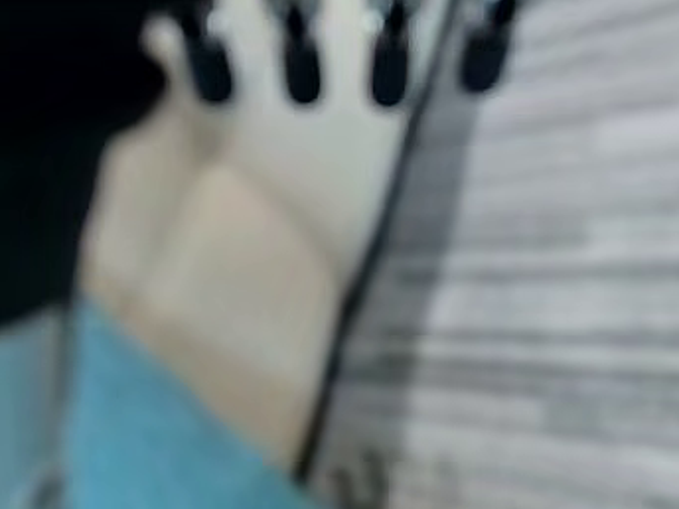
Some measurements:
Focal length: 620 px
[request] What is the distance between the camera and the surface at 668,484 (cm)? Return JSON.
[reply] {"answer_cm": 38.2}
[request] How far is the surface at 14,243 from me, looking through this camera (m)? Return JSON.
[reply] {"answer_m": 0.075}
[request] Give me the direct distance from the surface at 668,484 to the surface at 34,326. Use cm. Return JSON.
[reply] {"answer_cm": 40.2}
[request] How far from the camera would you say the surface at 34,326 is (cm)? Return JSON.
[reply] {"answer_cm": 8.5}
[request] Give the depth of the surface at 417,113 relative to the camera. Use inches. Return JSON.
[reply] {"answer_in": 27.7}
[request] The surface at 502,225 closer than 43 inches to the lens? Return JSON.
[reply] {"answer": true}
